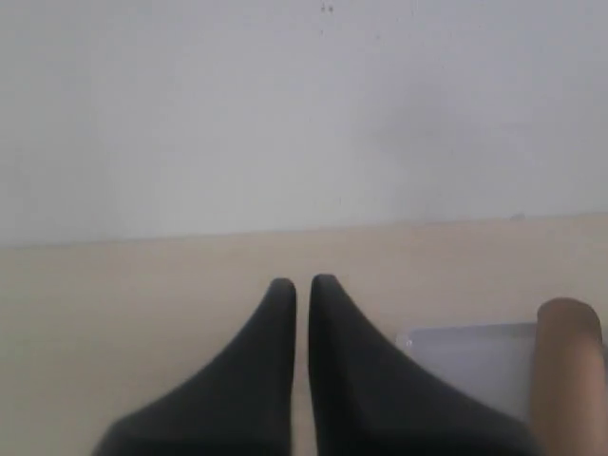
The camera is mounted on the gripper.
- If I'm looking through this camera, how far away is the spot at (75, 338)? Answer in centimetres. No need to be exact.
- 48cm
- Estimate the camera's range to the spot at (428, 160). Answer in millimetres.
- 670mm
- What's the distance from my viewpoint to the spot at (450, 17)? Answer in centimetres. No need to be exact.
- 60cm
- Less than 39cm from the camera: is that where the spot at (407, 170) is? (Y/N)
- N
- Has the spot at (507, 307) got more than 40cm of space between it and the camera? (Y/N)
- Y
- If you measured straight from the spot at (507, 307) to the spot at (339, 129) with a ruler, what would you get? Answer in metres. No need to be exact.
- 0.31m
